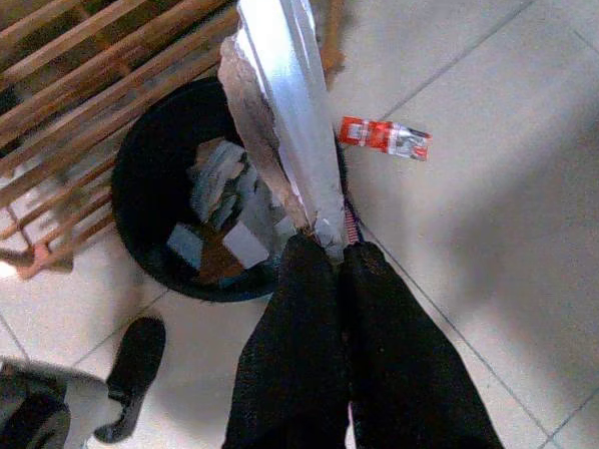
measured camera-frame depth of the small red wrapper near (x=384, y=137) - 29.7 in.
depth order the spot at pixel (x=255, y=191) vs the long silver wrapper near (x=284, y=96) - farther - The spot at pixel (x=255, y=191).
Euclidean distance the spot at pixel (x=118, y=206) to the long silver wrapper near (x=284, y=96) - 17.0 in.
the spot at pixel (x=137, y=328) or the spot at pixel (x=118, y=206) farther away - The spot at pixel (x=137, y=328).
